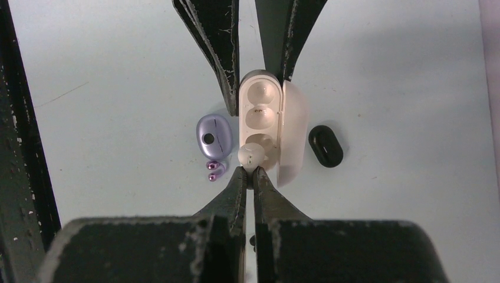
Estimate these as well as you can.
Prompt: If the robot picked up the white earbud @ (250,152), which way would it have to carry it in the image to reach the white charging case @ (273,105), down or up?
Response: up

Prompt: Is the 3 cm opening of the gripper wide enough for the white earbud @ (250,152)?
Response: yes

